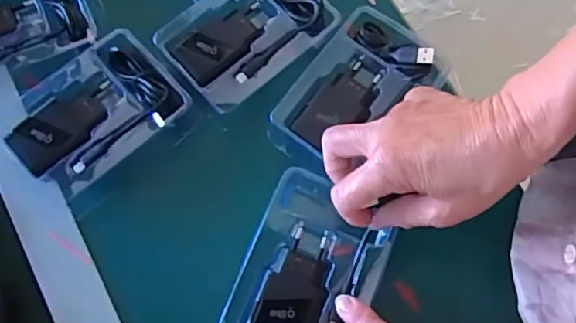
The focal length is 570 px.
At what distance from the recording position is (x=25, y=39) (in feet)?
1.436

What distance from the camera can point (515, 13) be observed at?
1292mm

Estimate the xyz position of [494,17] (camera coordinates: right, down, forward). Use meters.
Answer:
(0.476, -0.332, 1.294)

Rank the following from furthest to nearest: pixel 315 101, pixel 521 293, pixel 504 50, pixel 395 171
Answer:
1. pixel 504 50
2. pixel 315 101
3. pixel 521 293
4. pixel 395 171

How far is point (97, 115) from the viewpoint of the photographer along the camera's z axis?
422 millimetres

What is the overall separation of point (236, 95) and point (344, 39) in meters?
0.093

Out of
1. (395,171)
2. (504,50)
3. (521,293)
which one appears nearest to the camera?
(395,171)

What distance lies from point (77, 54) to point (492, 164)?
12.11 inches

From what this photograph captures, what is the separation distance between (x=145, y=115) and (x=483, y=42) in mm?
1060

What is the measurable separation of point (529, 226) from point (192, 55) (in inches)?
10.46

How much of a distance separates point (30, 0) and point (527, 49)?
1.125 m

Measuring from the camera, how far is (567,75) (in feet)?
0.963

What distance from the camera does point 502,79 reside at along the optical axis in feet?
4.134

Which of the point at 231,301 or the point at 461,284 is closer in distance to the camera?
the point at 231,301

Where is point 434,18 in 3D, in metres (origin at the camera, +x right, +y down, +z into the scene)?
(0.338, -0.331, 1.305)

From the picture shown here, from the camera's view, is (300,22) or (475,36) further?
(475,36)

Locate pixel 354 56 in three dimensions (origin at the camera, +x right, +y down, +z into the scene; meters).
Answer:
(0.051, -0.080, 0.438)

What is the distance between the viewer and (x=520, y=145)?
0.992 ft

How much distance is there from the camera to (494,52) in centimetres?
128.2

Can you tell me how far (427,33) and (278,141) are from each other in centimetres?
95.8

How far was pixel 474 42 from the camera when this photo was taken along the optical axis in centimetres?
129.4

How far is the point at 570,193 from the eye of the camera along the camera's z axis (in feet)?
1.136
